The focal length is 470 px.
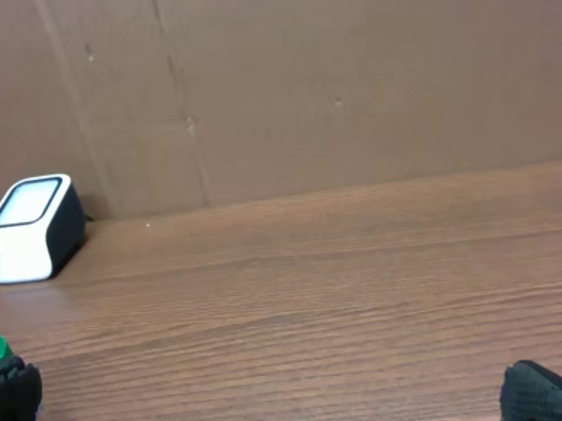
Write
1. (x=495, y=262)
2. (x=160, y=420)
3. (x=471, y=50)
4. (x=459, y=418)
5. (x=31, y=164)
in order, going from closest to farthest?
(x=459, y=418), (x=160, y=420), (x=495, y=262), (x=471, y=50), (x=31, y=164)

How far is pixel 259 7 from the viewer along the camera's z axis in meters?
0.543

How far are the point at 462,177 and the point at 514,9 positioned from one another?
20.0cm

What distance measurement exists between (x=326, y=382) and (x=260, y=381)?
49mm

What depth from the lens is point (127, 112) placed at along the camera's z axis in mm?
613

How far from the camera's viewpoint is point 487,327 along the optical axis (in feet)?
1.160

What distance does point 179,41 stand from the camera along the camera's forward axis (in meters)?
0.566

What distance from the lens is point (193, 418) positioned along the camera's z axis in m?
0.325

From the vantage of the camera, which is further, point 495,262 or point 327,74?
point 327,74

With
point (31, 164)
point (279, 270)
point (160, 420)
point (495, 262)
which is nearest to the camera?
point (160, 420)

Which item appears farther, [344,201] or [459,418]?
[344,201]

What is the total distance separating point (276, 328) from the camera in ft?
1.300

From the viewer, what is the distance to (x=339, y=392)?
323 millimetres

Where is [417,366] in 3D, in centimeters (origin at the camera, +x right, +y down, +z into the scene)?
(9.6, 11.0, 33.1)

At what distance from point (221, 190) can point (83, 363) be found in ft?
1.017

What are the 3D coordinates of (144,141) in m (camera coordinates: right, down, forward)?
(-0.182, -0.092, 0.629)

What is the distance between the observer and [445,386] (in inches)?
12.26

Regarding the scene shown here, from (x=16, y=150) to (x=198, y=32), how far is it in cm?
31.2

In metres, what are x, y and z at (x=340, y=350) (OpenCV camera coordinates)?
(0.046, 0.107, 0.359)

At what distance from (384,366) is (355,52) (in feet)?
1.219

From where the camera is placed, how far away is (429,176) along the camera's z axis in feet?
2.012

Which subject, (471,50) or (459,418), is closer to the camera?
(459,418)

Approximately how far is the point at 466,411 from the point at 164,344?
24.2cm
